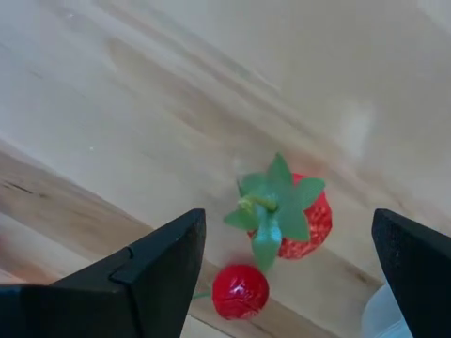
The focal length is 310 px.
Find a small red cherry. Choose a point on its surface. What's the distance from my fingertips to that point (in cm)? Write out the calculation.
Where the fingertips would meet: at (296, 225), depth ≈ 11.0 cm
Small red cherry: at (240, 289), depth ≈ 13.7 cm
Ahead = object depth - fingertip depth = 13.7 - 11.0 = 2.7 cm
Right of the fingertips ≈ -2.3 cm
Down from the fingertips ≈ 3.4 cm
Straight-line distance = √(ahead² + right² + down²) = √(2.7² + (-2.3)² + 3.4²) = 4.9 cm
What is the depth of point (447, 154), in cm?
11.1
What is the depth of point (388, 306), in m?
0.139
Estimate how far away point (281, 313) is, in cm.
16.1
